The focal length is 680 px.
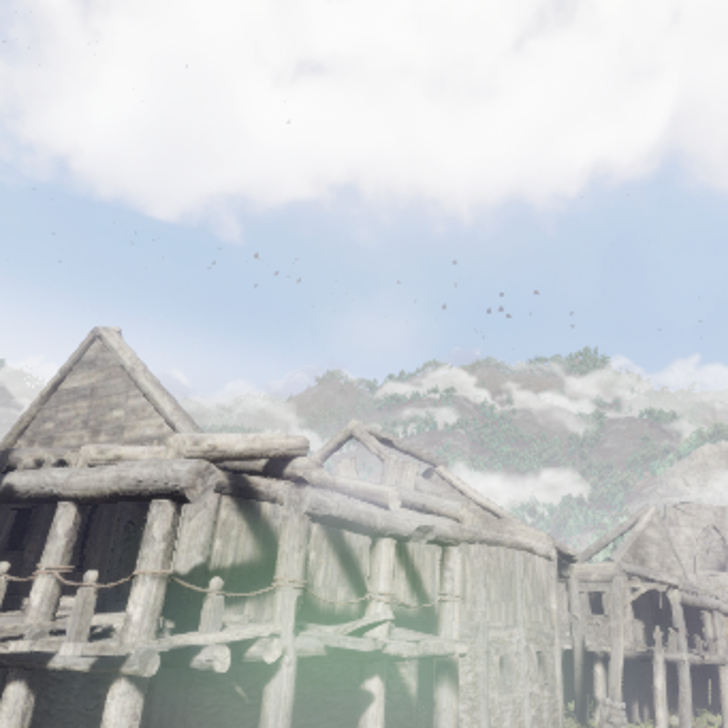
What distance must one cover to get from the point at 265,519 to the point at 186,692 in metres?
3.31

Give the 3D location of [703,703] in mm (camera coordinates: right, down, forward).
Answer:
(16091, 16215, 31230)

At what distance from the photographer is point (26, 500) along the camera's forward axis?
36.8 ft

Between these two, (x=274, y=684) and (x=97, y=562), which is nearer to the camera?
(x=274, y=684)

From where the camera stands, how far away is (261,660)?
9.15 meters

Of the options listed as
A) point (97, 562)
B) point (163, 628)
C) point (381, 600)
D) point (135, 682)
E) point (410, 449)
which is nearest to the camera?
point (135, 682)

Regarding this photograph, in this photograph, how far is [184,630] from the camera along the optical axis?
34.8 feet

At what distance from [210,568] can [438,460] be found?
15.2 metres

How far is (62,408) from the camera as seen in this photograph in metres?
16.3

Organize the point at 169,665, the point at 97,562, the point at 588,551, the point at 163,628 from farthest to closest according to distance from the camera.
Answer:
the point at 588,551 > the point at 97,562 > the point at 163,628 > the point at 169,665

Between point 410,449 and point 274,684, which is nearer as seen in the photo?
point 274,684

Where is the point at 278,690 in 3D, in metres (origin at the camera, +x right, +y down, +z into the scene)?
(-1.19, 4.61, 9.34)

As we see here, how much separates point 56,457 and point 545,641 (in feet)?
52.6

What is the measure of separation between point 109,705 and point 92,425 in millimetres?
8373

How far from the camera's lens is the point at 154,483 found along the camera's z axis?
8981 millimetres

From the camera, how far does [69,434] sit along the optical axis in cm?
1572

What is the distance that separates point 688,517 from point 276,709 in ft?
140

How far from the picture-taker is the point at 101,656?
306 inches

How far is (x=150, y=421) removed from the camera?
13725 mm

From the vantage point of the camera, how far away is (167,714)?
10310mm

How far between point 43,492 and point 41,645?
2857 mm

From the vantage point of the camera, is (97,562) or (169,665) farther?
(97,562)

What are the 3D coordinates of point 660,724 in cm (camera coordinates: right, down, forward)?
(993, 1216, 2204)
